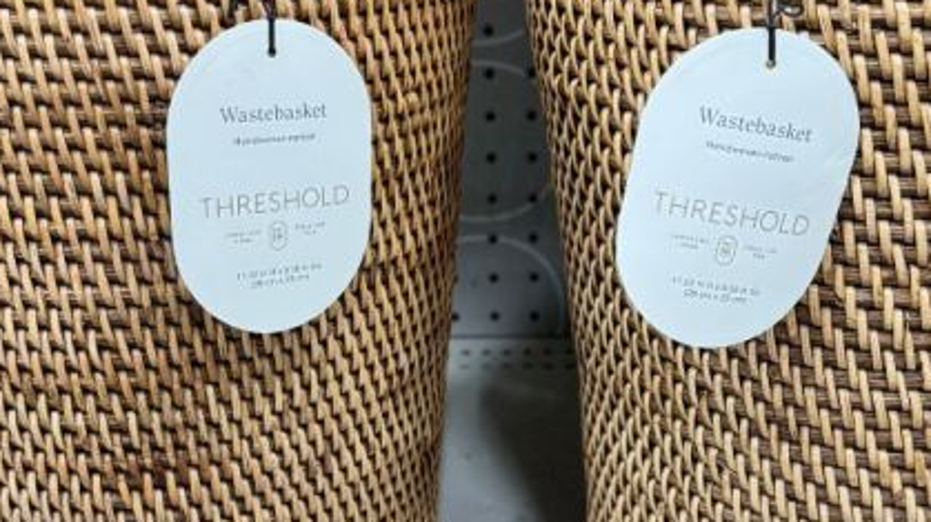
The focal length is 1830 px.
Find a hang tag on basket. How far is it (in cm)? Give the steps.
Location: (736, 185)
Opposite edges: (681, 340), (789, 32)
Size in pixels = √((789 - 681)² + (340 - 32)²) = 326 px
Physical size ≈ 10.1 cm
Distance from the camera = focal length · physical size / size in pixels = 1830 · 10.1 / 326 = 56.7 cm
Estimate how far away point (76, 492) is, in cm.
62.1
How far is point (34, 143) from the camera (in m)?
0.568
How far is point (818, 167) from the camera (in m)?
0.556
